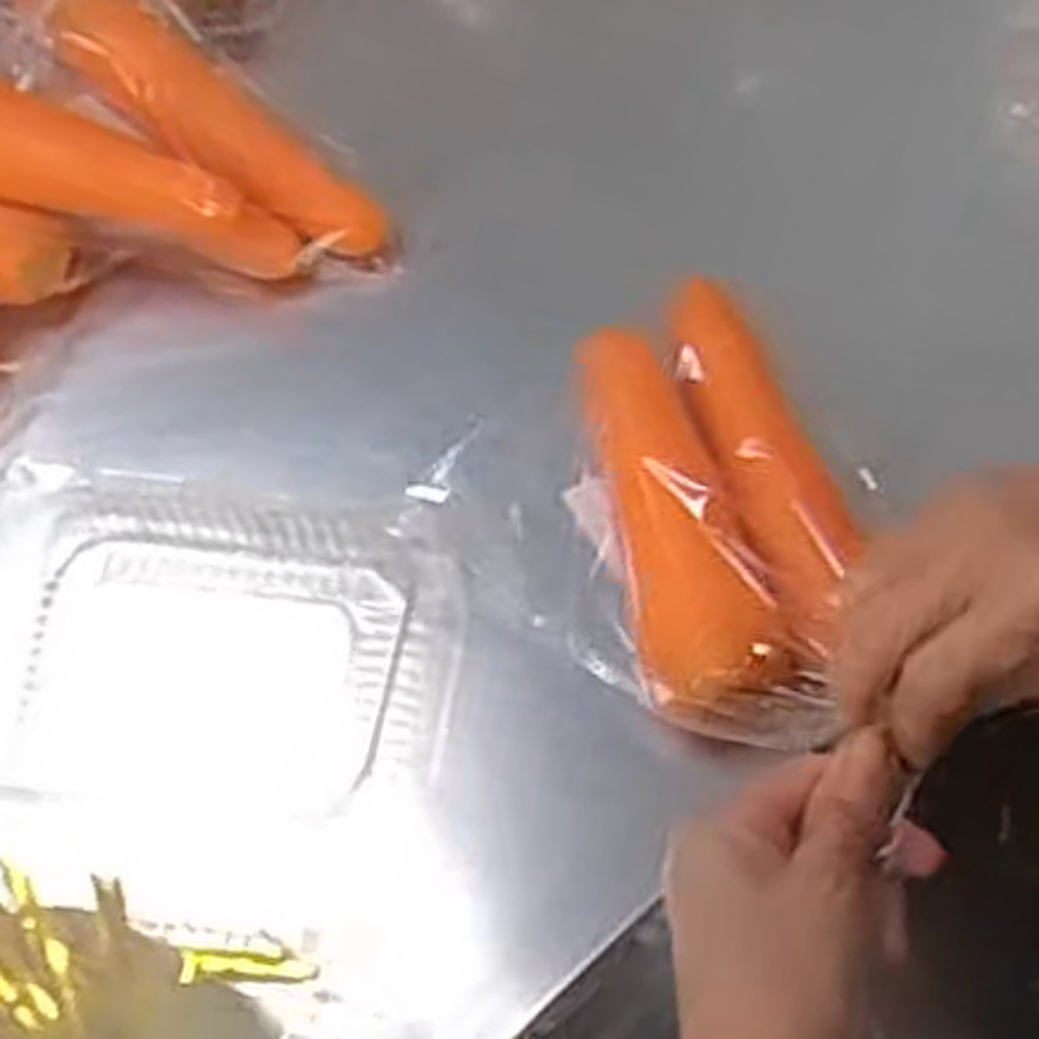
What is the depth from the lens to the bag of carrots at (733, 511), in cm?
57.8
